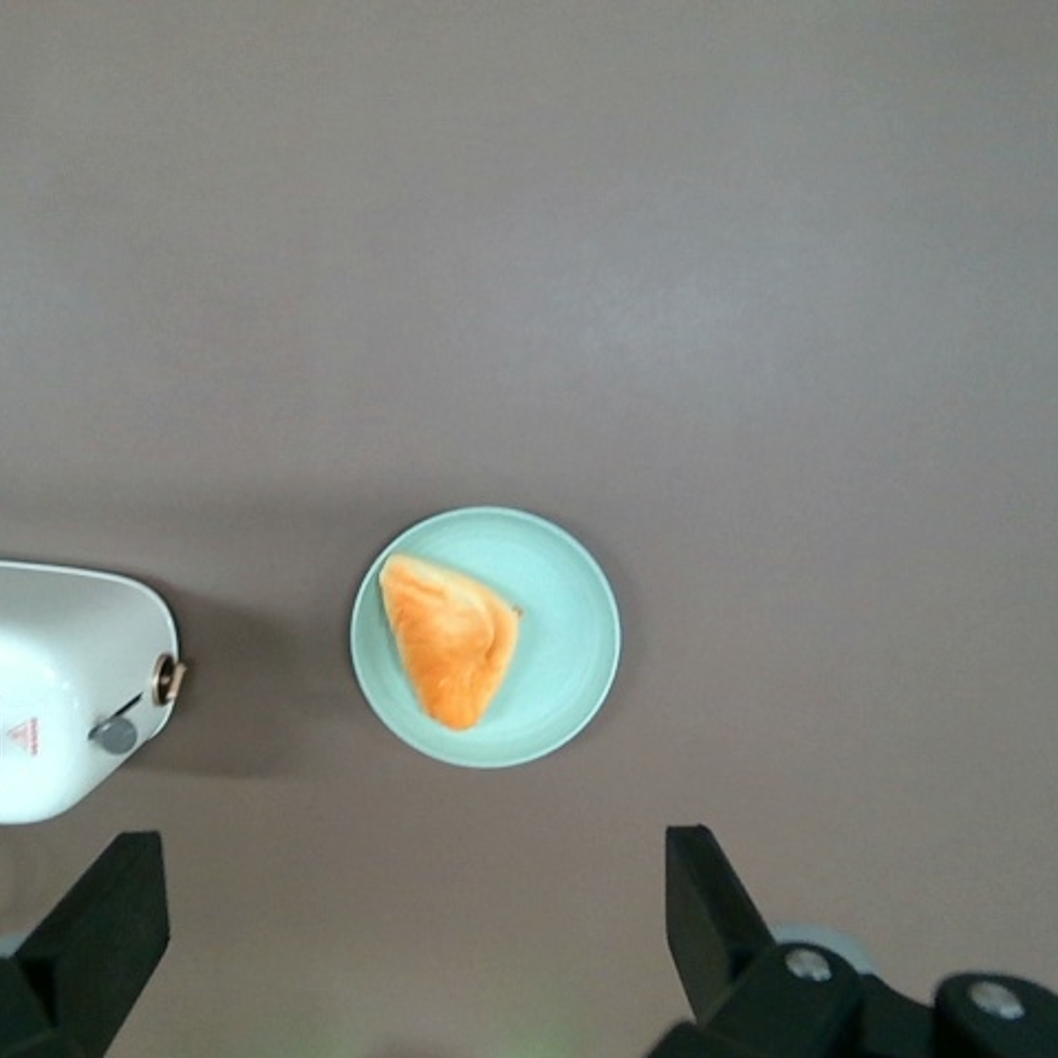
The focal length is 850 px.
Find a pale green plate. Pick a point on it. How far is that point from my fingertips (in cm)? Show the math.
Where the fingertips would meet: pixel (423, 822), depth ≈ 15.5 cm
Pale green plate: pixel (523, 556), depth ≈ 63.6 cm
Forward = object depth − fingertip depth = 63.6 − 15.5 = 48.1 cm
Right of the fingertips ≈ 4.5 cm
Down from the fingertips ≈ -3.4 cm
Distance = √(forward² + right² + down²) = √(48.1² + 4.5² + (-3.4)²) = 48.4 cm
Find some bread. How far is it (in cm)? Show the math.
Position in the image: (455, 629)
Edge pixels: (388, 616), (506, 676)
Size in pixels = √((506 − 388)² + (676 − 616)²) = 132 px
Real size ≈ 9.9 cm
Distance = focal length × real size / size in pixels = 850 × 9.9 / 132 = 63.8 cm
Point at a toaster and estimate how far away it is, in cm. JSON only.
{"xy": [73, 649], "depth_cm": 52.8}
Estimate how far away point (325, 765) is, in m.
0.678
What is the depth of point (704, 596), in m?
0.644
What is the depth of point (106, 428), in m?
0.641
